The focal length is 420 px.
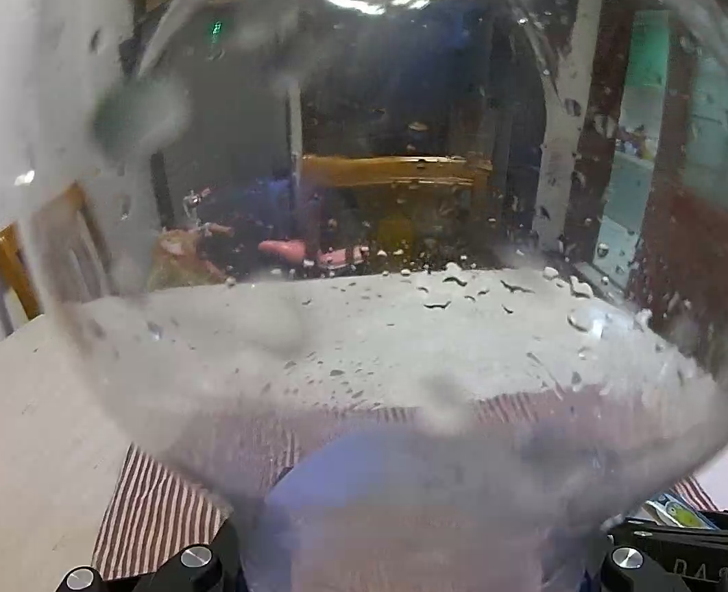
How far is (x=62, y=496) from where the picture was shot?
32.9cm

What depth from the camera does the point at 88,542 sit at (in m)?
0.28

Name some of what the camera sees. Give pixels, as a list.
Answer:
- clear bottle (411, 348)

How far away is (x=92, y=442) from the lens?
0.40 metres

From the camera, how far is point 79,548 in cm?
27.9
